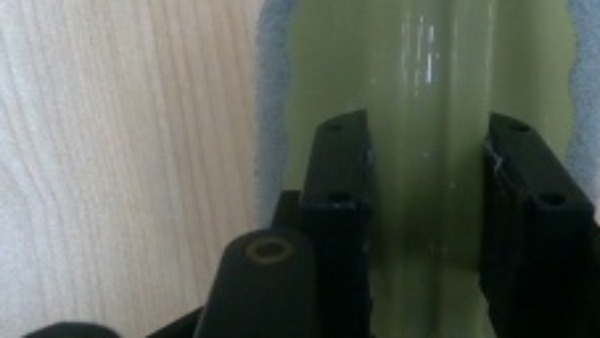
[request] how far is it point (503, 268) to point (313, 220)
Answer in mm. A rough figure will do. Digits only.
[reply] 28
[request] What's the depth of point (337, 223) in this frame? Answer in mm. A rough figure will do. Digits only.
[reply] 76
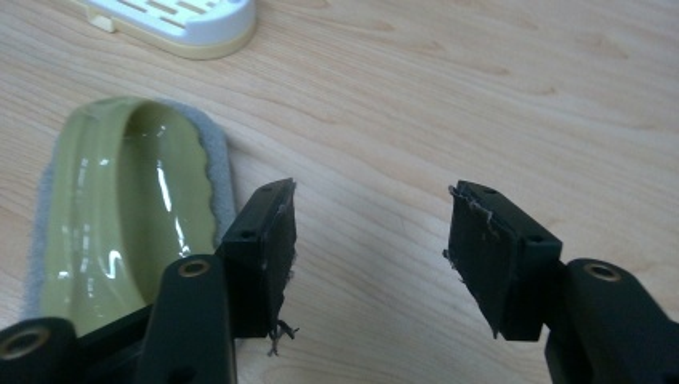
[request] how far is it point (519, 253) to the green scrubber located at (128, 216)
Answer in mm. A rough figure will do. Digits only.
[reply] 125
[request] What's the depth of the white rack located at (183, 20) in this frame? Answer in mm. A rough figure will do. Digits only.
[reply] 211
